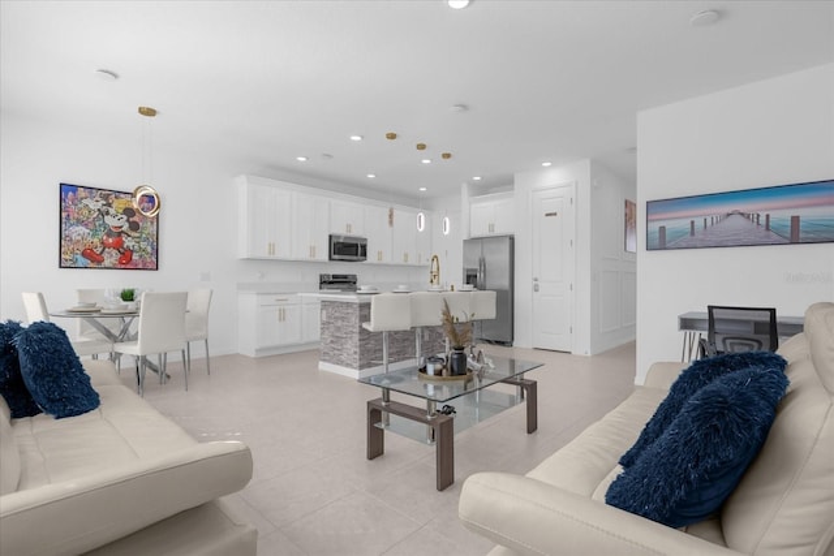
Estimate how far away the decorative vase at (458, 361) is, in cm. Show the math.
Opposite edges: (458, 347), (458, 376)
Actual size ≈ 17.9 cm
Size in the image = 376 − 347 = 29 px
Focal length ≈ 430 px
Depth = focal length × actual size ÷ size in the image = 430 × 17.9 ÷ 29 = 265.4 cm
